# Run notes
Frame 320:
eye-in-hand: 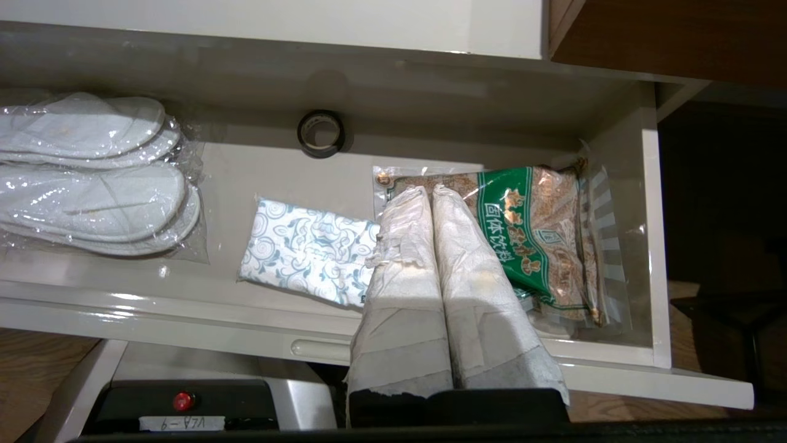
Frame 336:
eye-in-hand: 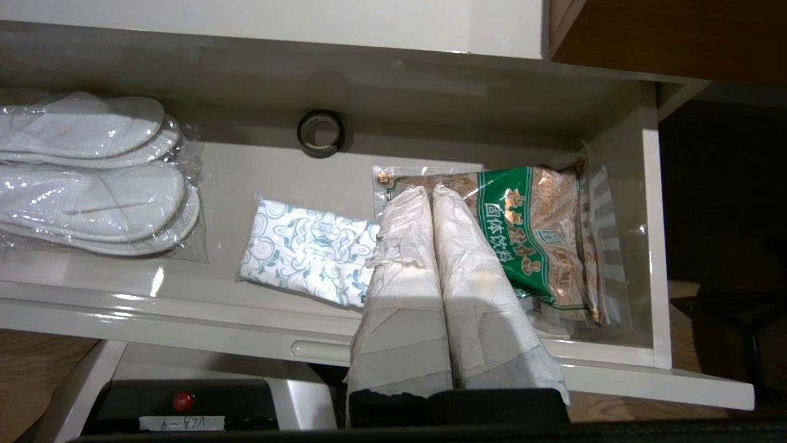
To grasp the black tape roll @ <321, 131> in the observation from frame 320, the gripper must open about 6.2 centimeters.
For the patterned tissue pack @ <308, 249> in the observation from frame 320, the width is 9.9 centimeters.
